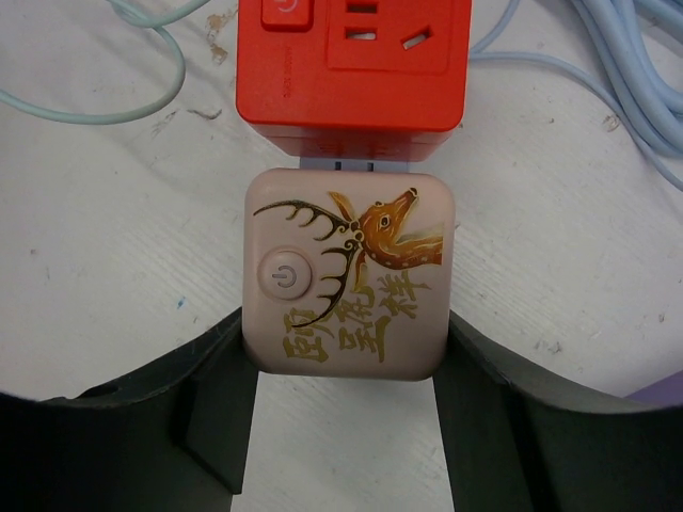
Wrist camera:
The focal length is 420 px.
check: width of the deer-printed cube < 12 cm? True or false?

True

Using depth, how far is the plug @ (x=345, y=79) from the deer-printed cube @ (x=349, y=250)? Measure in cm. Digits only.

4.2

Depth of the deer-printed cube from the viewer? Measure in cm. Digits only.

10.8

